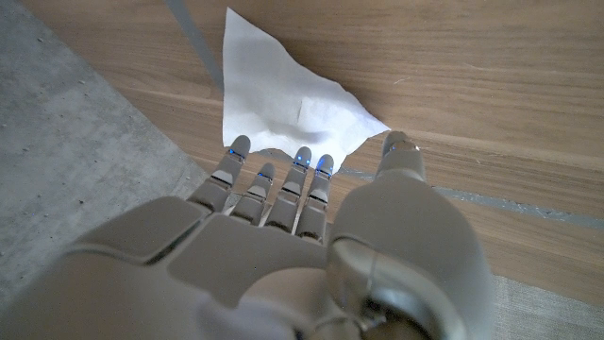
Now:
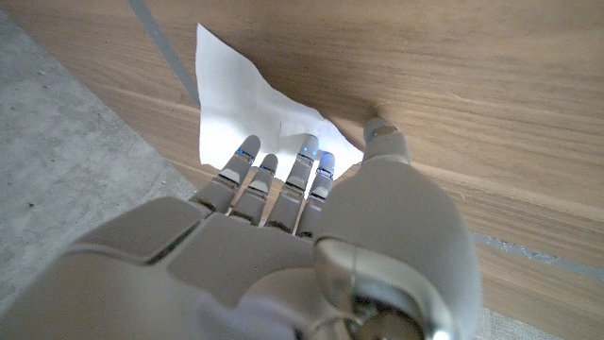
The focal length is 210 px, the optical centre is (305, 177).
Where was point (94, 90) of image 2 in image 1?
[127, 94]
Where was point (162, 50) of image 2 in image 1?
[198, 50]
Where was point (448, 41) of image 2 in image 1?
[463, 16]
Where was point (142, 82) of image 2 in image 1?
[175, 82]
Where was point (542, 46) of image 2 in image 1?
[546, 14]
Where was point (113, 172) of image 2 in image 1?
[144, 170]
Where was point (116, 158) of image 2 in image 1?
[146, 157]
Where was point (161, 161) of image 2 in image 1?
[185, 157]
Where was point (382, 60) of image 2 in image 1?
[403, 40]
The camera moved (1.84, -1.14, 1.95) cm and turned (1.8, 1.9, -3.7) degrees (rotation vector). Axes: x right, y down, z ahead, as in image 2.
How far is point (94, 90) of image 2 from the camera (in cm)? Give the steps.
Same point in image 1: (127, 94)
Lens distortion: small, but non-square pixels can throw off triangulation
Estimated depth ≈ 26.6 cm
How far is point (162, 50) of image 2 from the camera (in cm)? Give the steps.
Same point in image 1: (198, 50)
Lens distortion: small, but non-square pixels can throw off triangulation
Estimated depth ≈ 16.4 cm
